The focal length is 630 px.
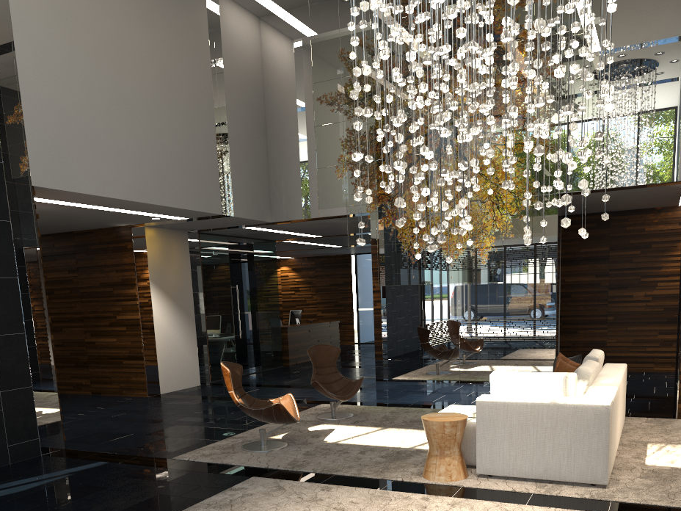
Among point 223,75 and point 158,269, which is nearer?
point 223,75

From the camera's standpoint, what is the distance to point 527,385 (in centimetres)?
507

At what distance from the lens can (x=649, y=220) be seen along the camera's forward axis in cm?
1113

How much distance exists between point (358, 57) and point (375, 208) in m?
1.98

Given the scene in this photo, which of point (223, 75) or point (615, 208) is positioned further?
point (615, 208)

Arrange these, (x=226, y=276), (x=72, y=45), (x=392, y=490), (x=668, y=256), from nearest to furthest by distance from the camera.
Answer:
(x=392, y=490) → (x=72, y=45) → (x=668, y=256) → (x=226, y=276)

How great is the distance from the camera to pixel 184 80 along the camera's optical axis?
30.8 ft

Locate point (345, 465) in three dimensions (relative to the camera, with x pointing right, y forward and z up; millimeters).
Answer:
(40, 5570, -1894)

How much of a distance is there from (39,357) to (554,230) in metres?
6.70

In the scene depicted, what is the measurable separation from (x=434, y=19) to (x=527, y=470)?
6186 millimetres

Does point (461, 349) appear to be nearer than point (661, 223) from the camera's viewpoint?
Yes

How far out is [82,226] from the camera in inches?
417

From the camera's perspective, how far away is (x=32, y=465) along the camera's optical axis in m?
6.09

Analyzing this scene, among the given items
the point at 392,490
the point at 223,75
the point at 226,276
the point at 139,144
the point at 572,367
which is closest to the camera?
the point at 392,490

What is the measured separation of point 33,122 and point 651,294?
31.5ft

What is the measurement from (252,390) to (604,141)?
6.52 metres

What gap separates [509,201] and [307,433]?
3.92 metres

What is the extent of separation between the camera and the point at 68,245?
11245mm

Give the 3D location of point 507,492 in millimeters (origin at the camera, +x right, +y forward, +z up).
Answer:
(1294, 4601, -1793)

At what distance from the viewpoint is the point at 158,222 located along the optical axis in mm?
10509

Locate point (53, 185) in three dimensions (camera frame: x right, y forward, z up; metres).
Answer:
(-3.07, 7.22, 0.71)

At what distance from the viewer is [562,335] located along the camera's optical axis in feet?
38.1

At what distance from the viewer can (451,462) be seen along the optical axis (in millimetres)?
4954
